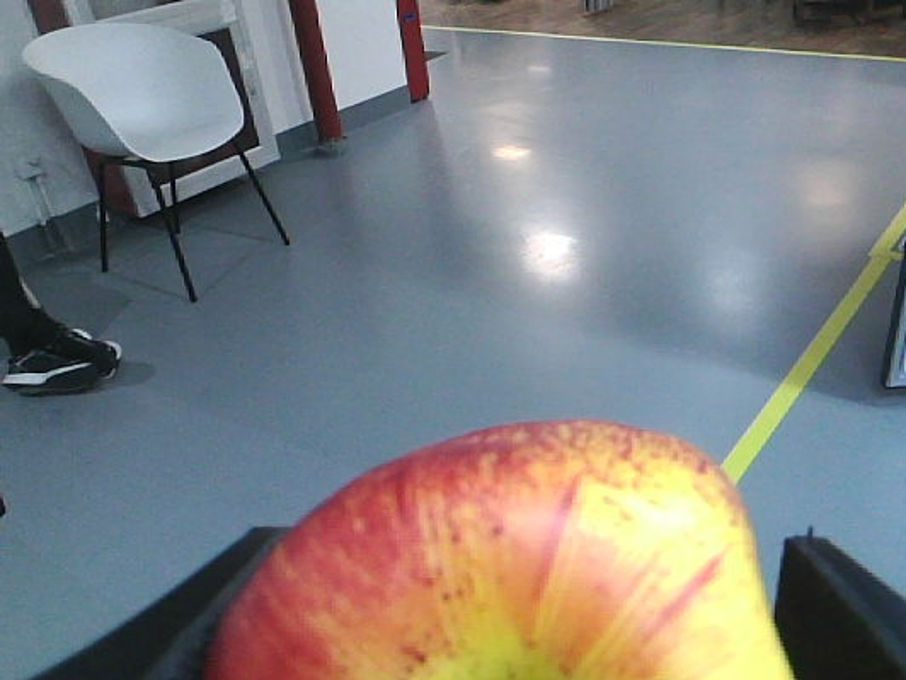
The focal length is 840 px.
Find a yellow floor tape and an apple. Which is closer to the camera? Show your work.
Yellow floor tape: at (762, 435), depth ≈ 197.9 cm
Apple: at (516, 622), depth ≈ 8.5 cm
Compare the depths: 8.5 < 197.9
Answer: apple
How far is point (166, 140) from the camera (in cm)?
269.0
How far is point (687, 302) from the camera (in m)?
2.55
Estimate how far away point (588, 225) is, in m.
3.09
